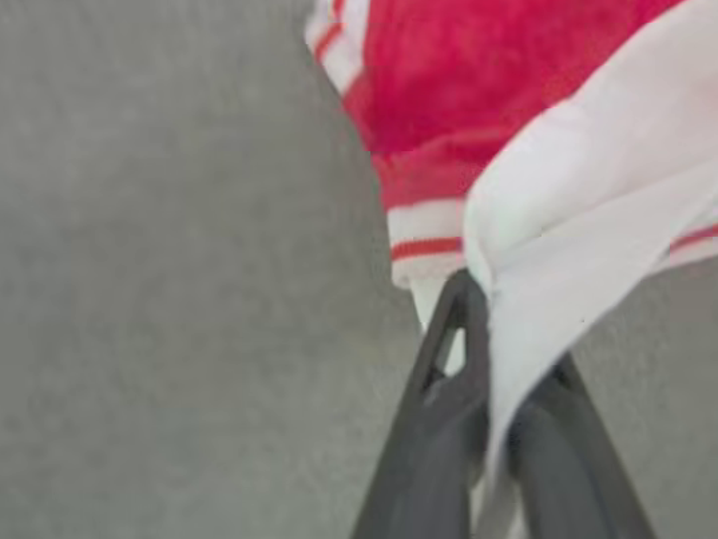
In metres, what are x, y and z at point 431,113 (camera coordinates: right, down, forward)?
(0.020, -0.045, 0.187)

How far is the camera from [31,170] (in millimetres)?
200

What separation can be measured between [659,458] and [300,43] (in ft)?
0.544

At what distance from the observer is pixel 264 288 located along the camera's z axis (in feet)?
0.644

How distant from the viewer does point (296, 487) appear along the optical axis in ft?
0.681

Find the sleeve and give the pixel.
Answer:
[711, 113]

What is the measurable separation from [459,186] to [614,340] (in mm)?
67

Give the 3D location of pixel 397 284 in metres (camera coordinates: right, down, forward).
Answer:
(0.011, 0.004, 0.188)

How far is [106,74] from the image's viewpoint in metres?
0.196

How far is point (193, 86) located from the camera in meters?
0.193

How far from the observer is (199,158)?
0.194 m

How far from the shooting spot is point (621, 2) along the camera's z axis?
18.0 cm

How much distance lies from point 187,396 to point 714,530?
0.167 m

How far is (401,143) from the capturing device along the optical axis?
0.188 metres

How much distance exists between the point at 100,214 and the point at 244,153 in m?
0.042
